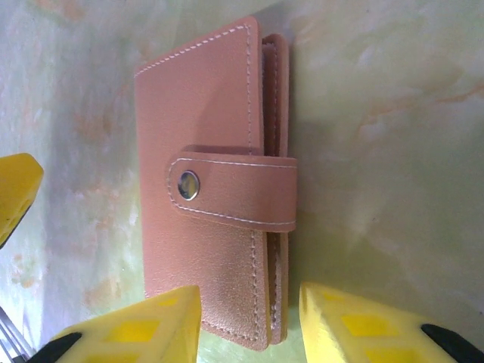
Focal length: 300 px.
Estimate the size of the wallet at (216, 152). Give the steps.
True span ≈ 10.3 cm
Endpoints: (211, 33), (226, 338)
Span in pixels = √((226 - 211)² + (338 - 33)²) = 305 px
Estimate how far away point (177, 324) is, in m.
0.068
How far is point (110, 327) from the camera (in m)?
0.067
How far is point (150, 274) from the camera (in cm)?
12.7
